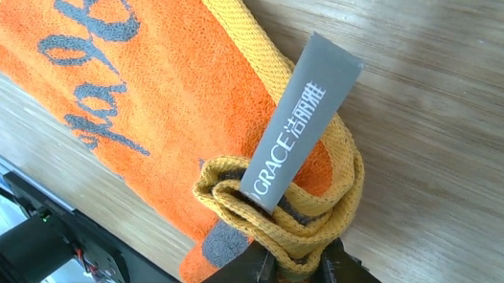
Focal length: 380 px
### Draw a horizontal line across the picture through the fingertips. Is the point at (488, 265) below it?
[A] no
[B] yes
B

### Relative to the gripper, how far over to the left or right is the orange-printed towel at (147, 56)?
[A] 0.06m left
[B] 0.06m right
A

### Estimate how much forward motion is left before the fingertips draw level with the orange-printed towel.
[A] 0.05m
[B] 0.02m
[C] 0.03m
A

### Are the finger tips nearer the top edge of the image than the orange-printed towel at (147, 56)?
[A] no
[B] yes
A

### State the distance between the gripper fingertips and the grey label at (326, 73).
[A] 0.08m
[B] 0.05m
A

